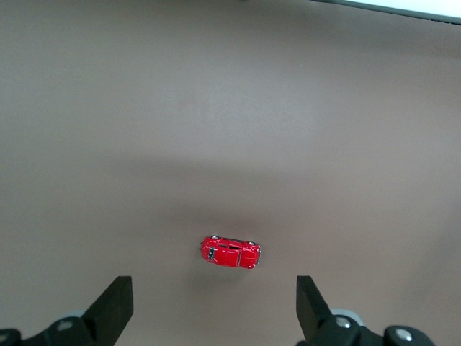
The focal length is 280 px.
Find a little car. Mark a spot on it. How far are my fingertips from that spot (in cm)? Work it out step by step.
Where the fingertips would meet: pixel (215, 281), depth ≈ 16.4 cm
Little car: pixel (221, 251), depth ≈ 46.9 cm
Forward = object depth - fingertip depth = 46.9 - 16.4 = 30.5 cm
Right of the fingertips ≈ -0.9 cm
Down from the fingertips ≈ 6.5 cm
Distance = √(forward² + right² + down²) = √(30.5² + (-0.9)² + 6.5²) = 31.2 cm
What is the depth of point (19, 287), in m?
0.52
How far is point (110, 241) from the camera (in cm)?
50.7
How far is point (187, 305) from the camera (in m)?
0.53
